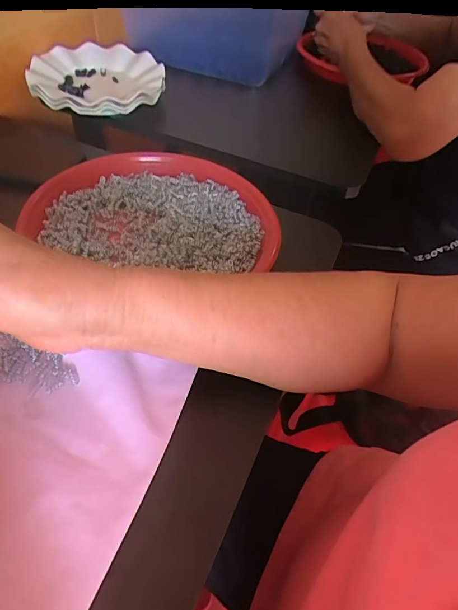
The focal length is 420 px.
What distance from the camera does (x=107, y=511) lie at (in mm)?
253

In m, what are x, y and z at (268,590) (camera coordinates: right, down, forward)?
(0.034, 0.246, 0.364)

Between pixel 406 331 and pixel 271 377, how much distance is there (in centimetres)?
9.8

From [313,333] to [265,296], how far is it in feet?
0.132

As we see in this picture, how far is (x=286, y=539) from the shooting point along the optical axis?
0.375 metres

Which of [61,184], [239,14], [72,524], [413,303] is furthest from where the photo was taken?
[239,14]

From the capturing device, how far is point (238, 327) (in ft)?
0.880

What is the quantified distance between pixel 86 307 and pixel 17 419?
0.115m

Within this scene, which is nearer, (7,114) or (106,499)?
(106,499)

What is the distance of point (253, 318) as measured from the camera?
27.2 centimetres

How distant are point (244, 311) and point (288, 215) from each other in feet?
0.776

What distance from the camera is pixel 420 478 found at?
224mm

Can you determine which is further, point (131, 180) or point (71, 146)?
point (71, 146)

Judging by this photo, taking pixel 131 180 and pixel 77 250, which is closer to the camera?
pixel 77 250

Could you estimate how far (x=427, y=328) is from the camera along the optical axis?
275 millimetres

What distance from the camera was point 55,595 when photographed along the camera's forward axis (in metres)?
0.224

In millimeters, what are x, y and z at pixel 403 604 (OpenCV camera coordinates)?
(76, 131, 184)

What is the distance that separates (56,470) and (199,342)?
12.0cm

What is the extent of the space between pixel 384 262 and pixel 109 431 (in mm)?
725

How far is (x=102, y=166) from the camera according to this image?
46.0 cm

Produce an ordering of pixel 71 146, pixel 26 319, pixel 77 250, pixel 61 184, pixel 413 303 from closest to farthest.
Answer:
1. pixel 26 319
2. pixel 413 303
3. pixel 77 250
4. pixel 61 184
5. pixel 71 146

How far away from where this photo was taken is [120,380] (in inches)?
12.11

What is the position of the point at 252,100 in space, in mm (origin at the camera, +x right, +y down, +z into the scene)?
(40, -348, 718)
